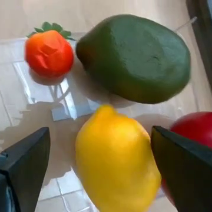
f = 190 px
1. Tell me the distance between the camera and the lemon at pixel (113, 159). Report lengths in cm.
10.1
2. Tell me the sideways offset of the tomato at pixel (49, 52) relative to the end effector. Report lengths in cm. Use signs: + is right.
-2.9
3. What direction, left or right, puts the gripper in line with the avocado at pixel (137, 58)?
right
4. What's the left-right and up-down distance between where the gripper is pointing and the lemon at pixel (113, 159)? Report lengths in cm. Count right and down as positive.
0.7, 0.6
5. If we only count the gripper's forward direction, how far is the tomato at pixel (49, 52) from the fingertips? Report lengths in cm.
2.5
